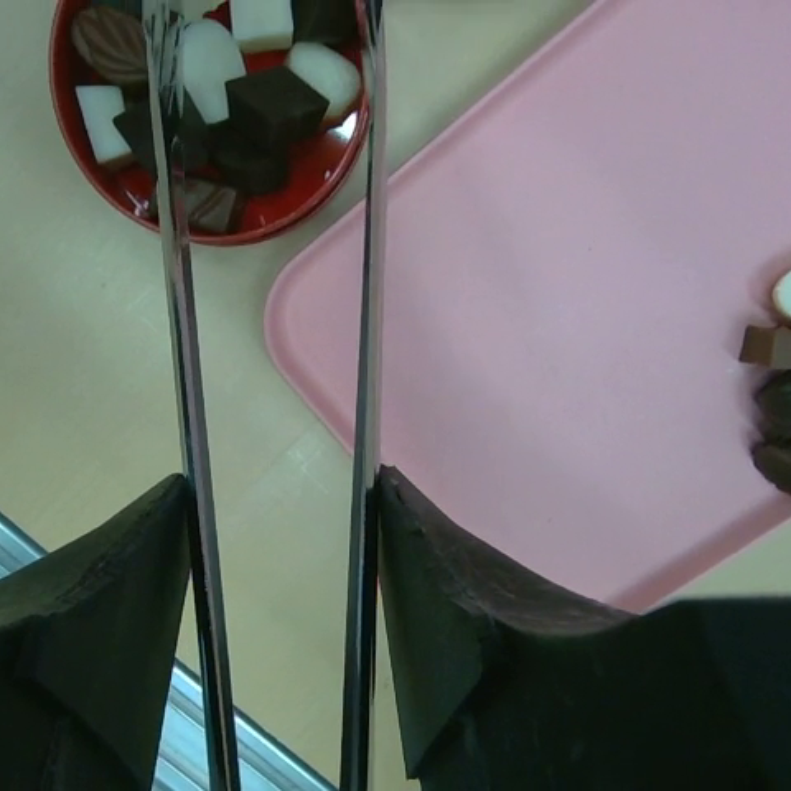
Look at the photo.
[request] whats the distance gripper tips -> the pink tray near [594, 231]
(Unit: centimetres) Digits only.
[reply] 18.4
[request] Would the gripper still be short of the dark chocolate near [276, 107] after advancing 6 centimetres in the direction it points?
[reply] Yes
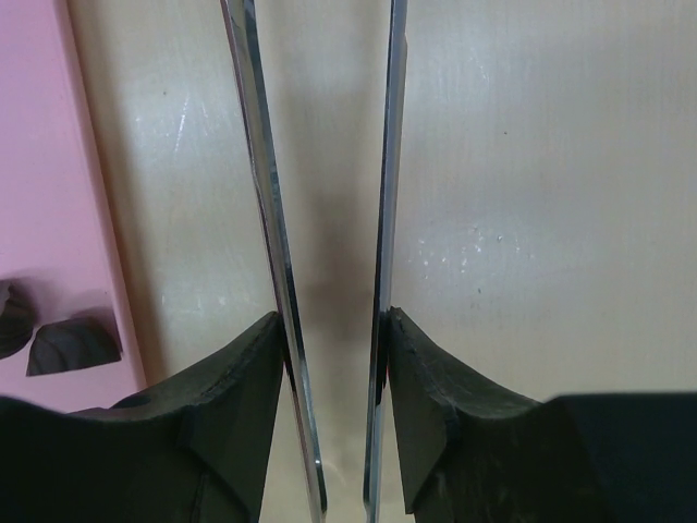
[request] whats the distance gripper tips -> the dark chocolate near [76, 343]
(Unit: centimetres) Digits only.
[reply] 8.8
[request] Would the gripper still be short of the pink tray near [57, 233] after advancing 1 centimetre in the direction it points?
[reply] Yes
